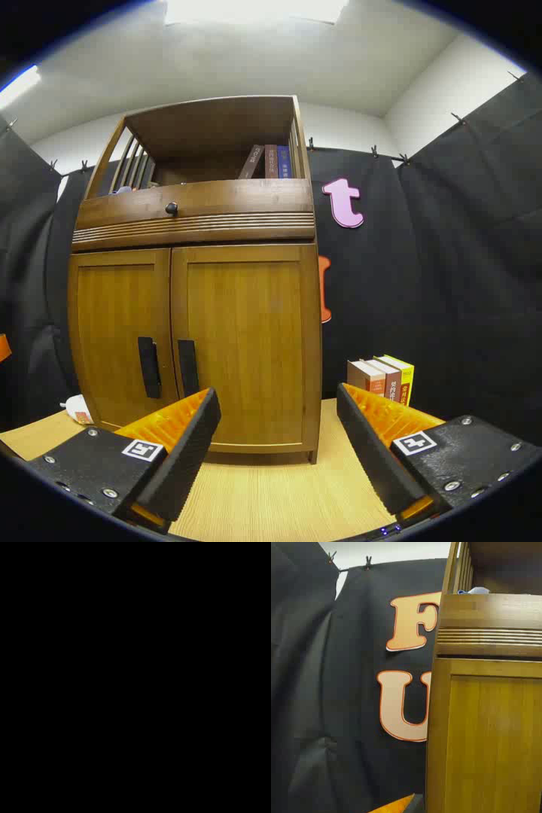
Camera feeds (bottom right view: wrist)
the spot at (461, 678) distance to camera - 17.1 inches.
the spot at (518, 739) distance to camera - 14.9 inches.
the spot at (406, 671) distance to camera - 38.6 inches.
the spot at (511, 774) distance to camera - 14.6 inches.
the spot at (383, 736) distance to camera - 39.0 inches.
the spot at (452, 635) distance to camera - 18.3 inches.
